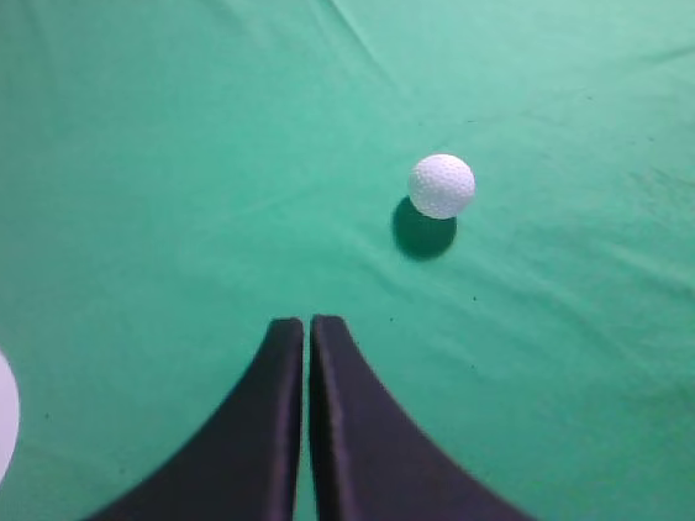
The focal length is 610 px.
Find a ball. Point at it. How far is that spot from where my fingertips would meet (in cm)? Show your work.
Where the fingertips would meet: pixel (311, 364), depth ≈ 12.0 cm
Ball: pixel (441, 178), depth ≈ 34.9 cm
Forward = object depth - fingertip depth = 34.9 - 12.0 = 22.9 cm
Right of the fingertips ≈ 7.9 cm
Down from the fingertips ≈ -4.7 cm
Total distance = √(forward² + right² + down²) = √(22.9² + 7.9² + (-4.7)²) = 24.7 cm
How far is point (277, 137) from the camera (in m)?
0.411
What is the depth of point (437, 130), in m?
0.427
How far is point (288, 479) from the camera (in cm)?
7.0
